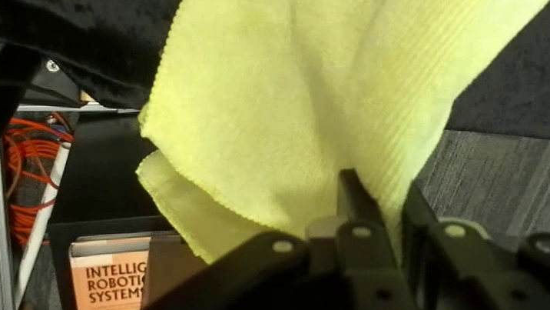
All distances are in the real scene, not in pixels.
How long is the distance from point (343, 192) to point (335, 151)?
0.022 metres

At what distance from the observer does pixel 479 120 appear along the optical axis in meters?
0.527

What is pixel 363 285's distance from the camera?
10.1 cm

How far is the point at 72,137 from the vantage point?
1.338 meters

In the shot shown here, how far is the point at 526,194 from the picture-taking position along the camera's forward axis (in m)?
1.708

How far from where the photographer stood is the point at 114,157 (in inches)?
47.45

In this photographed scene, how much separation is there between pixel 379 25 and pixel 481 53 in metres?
0.029

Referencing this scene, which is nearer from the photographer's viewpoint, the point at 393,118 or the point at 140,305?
the point at 393,118

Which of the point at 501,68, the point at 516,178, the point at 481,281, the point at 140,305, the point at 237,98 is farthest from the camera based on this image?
the point at 516,178

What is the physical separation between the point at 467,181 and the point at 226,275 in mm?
1634

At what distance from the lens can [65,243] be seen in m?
0.959

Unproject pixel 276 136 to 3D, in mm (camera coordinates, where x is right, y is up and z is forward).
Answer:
(1, 6, 193)

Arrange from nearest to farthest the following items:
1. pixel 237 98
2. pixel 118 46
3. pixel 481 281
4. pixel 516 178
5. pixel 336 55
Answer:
pixel 481 281, pixel 336 55, pixel 237 98, pixel 118 46, pixel 516 178

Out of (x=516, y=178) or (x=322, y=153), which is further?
(x=516, y=178)

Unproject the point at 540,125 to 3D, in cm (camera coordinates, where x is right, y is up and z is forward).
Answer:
(25.6, 2.9, 54.3)

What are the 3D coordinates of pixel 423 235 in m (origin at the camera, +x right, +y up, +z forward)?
(0.035, -0.019, 0.135)

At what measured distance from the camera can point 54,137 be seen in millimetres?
1388

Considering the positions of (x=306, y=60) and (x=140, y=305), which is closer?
(x=306, y=60)

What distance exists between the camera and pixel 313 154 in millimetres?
184

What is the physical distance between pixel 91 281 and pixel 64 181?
0.779ft

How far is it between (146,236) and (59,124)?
562 mm

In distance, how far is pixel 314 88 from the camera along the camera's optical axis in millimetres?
181
